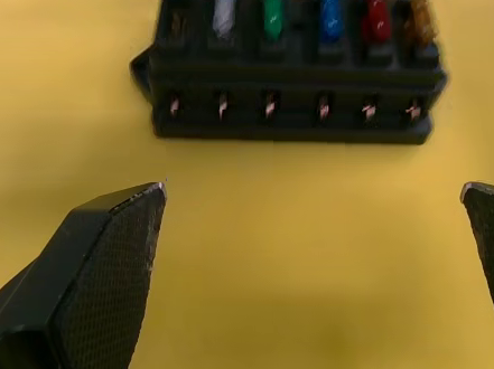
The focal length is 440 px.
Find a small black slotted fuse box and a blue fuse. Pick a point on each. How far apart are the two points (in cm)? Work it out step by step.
Small black slotted fuse box: at (322, 65), depth ≈ 13.0 cm
Blue fuse: at (332, 24), depth ≈ 13.1 cm
Offset across the image ≈ 1.3 cm
Depth offset = 13.1 − 13.0 = 0.1 cm
Straight-line distance = √(offset across the image² + depth offset²) = √(1.3² + 0.1²) = 1.3 cm
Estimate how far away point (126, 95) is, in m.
0.156
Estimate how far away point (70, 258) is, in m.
0.064
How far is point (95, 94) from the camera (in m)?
0.155
